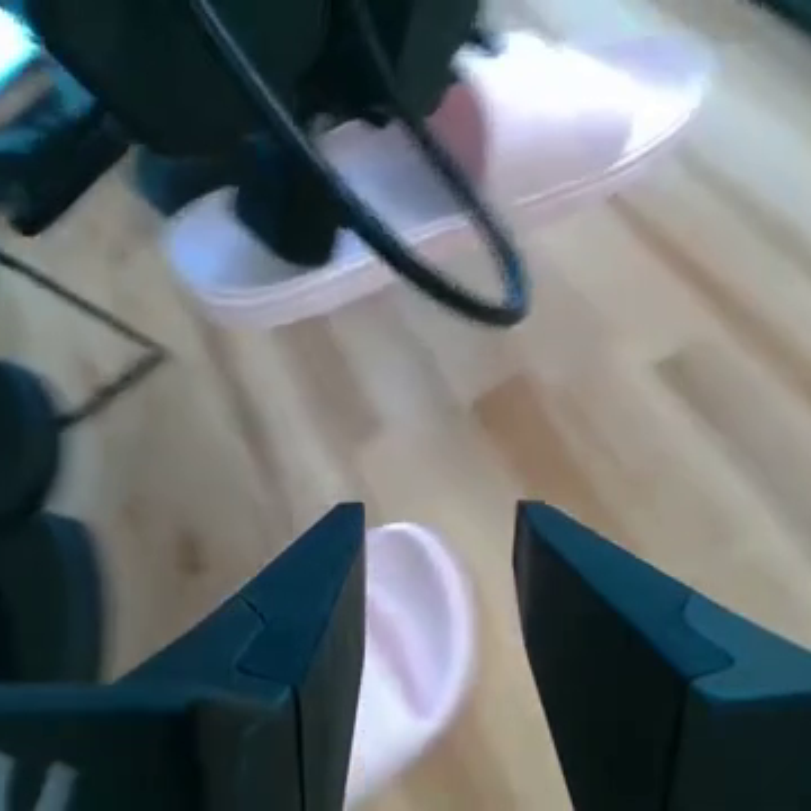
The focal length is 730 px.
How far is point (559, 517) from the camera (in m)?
0.100
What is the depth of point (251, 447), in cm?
47.8
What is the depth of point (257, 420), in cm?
48.4
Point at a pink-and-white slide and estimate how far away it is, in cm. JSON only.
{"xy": [417, 674], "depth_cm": 37.7}
